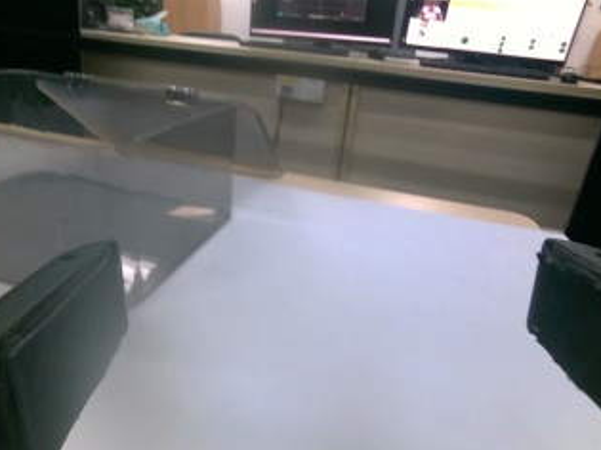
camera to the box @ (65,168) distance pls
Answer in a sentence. It's 20.0 cm away.
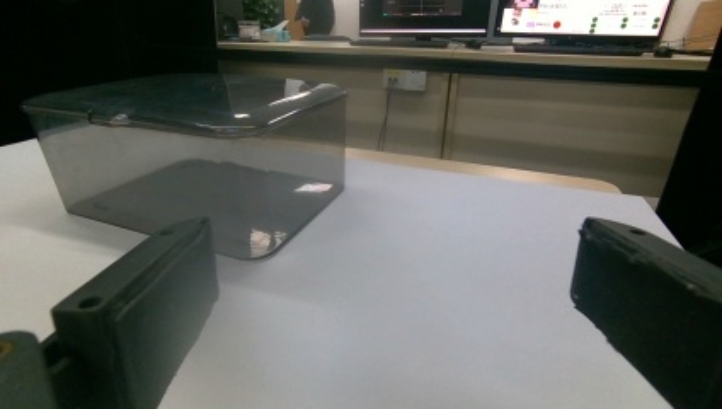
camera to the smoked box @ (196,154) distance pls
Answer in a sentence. It's 24.4 cm away.
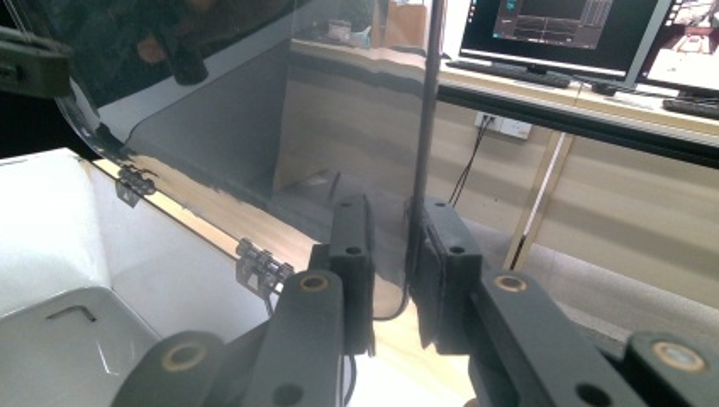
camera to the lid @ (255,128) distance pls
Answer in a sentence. It's 14.8 cm away.
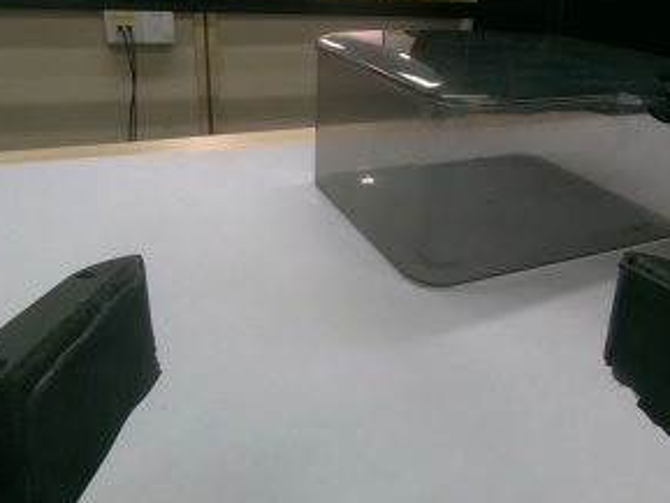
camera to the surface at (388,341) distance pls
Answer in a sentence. It's 23.2 cm away.
